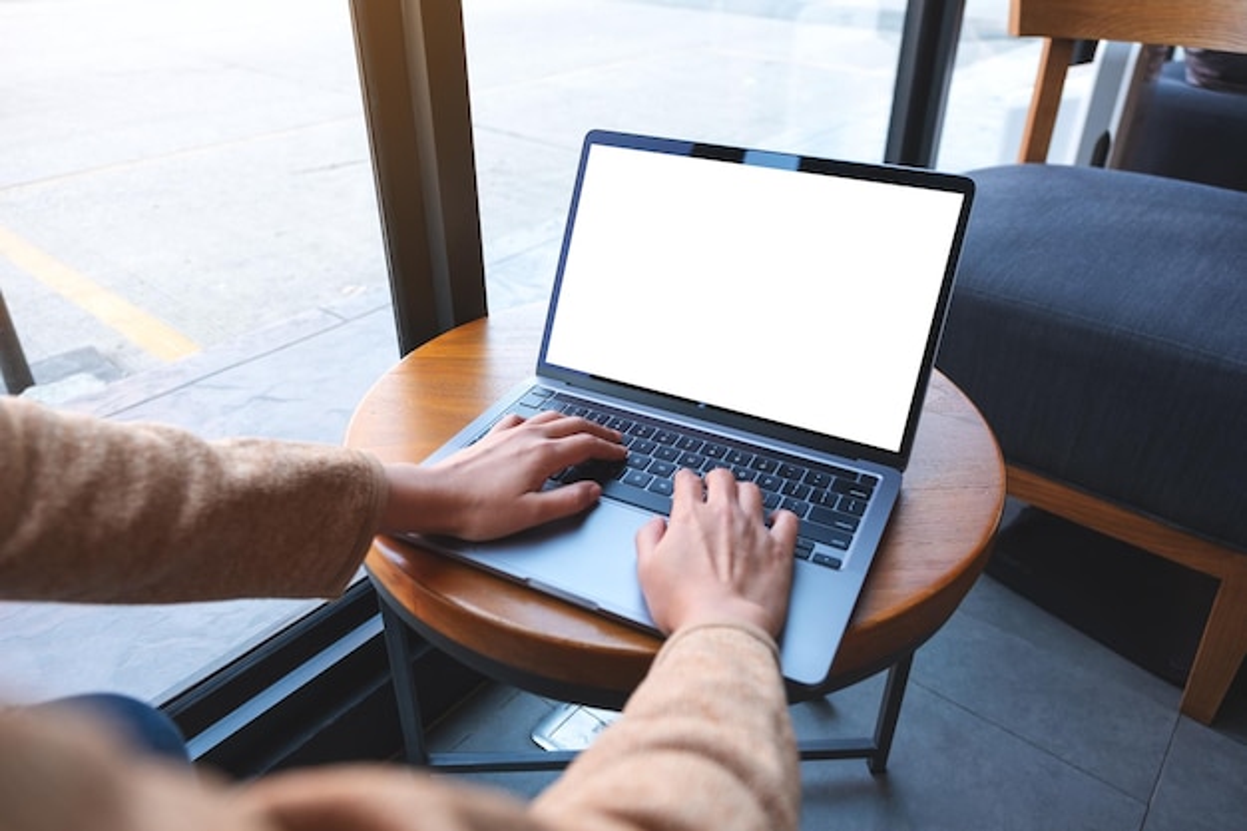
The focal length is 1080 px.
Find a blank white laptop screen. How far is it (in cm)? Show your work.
Pixel: (753, 289)
Opposite edges: (566, 258), (929, 317)
Span in pixels = sqrt((929 - 566)^2 + (317 - 258)^2) = 368 px
True span: about 27.8 cm
Depth = focal length * true span / span in pixels = 1080 * 27.8 / 368 = 81.6 cm
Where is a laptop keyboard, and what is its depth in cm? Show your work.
Pixel: (702, 455)
Opposite edges: (522, 403), (861, 515)
Span in pixels = sqrt((861 - 522)^2 + (515 - 403)^2) = 357 px
True span: about 25.4 cm
Depth = focal length * true span / span in pixels = 1080 * 25.4 / 357 = 76.8 cm
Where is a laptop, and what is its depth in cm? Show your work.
Pixel: (736, 359)
Opposite edges: (612, 614), (831, 164)
Span in pixels = sqrt((831 - 612)^2 + (614 - 164)^2) = 500 px
True span: about 37.2 cm
Depth = focal length * true span / span in pixels = 1080 * 37.2 / 500 = 80.4 cm
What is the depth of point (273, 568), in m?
0.665
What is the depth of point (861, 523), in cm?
73.1
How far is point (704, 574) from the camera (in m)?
0.636
